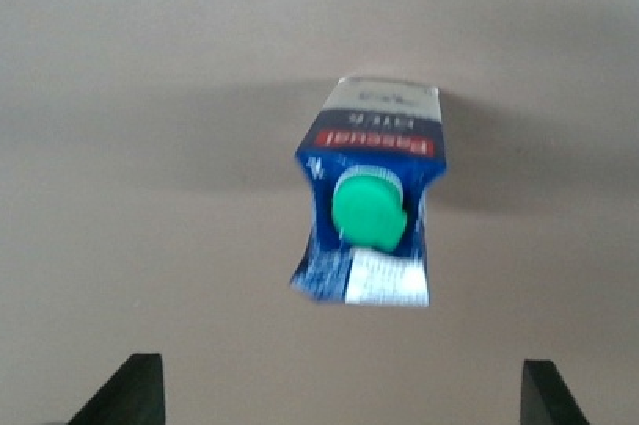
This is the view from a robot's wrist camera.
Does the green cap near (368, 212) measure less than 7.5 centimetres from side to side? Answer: yes
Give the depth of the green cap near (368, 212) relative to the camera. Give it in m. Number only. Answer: 0.273
